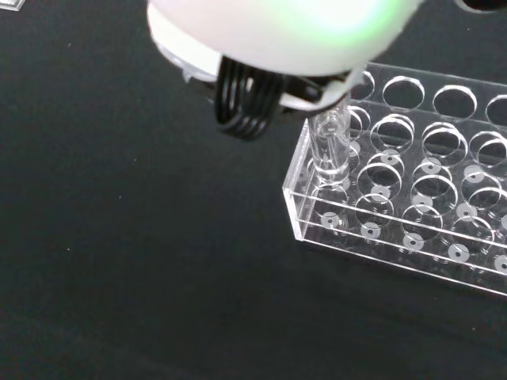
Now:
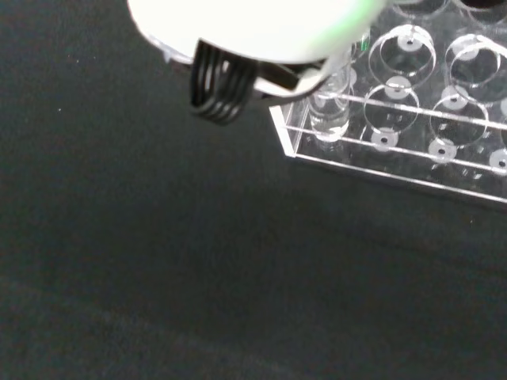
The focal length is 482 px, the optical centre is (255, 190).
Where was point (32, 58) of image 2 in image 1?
[98, 157]
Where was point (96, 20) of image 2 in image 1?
[149, 130]
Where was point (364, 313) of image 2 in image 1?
[355, 366]
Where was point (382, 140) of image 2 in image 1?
[368, 231]
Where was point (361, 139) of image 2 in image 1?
[353, 231]
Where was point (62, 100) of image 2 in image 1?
[122, 190]
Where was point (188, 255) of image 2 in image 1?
[219, 317]
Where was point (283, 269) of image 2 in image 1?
[293, 330]
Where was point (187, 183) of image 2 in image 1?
[219, 259]
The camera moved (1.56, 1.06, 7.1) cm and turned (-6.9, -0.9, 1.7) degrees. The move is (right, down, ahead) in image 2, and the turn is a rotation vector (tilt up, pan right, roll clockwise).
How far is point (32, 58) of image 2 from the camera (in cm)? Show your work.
Match in image 1: (98, 157)
Lens distortion: small
With the camera's turn undone = (98, 157) rotated by (6.9, 0.9, -1.7) degrees = (102, 103)
Shift in x = 102 − 32 = 70 px
Pixels from centre = 102 − 255 = -153 px
Depth = (focal length × move right − pixels from centre × move ahead) ÷ shift = (482 × 1.56 − (-153) × 7.1) ÷ 70 = (751.92 − (-1086.3)) ÷ 70 = 1838.22 ÷ 70 = 26.3 cm
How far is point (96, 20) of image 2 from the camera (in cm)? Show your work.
Match in image 1: (149, 130)
Lens distortion: small
With the camera's turn undone = (149, 130) rotated by (6.9, 0.9, -1.7) degrees = (152, 73)
Shift in x = 152 − 96 = 56 px
Pixels from centre = 152 − 255 = -103 px
Depth = (focal length × move right − pixels from centre × move ahead) ÷ shift = (482 × 1.56 − (-103) × 7.1) ÷ 56 = (751.92 − (-731.3)) ÷ 56 = 1483.22 ÷ 56 = 26.5 cm
